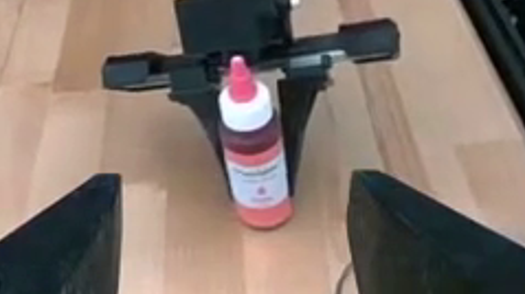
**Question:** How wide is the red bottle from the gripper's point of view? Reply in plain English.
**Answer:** From the image, the width of the red bottle is estimated at 3.3 cm.

